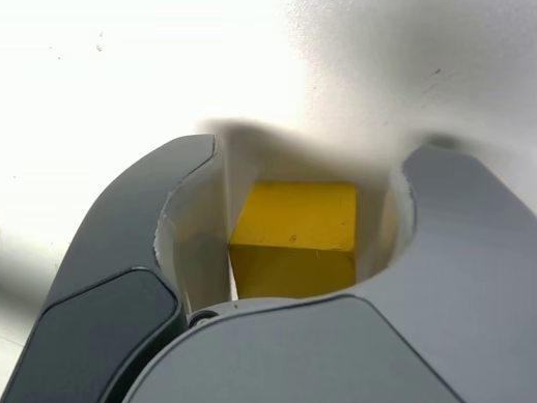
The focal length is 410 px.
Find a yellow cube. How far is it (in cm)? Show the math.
Location: (291, 248)
Edge pixels: (230, 240), (354, 240)
Size in pixels = 354 - 230 = 124 px
Actual size: about 3.9 cm
Depth = focal length * actual size / size in pixels = 410 * 3.9 / 124 = 12.9 cm
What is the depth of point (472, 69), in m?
0.123
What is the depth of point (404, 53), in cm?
12.6
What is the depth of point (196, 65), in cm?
14.9
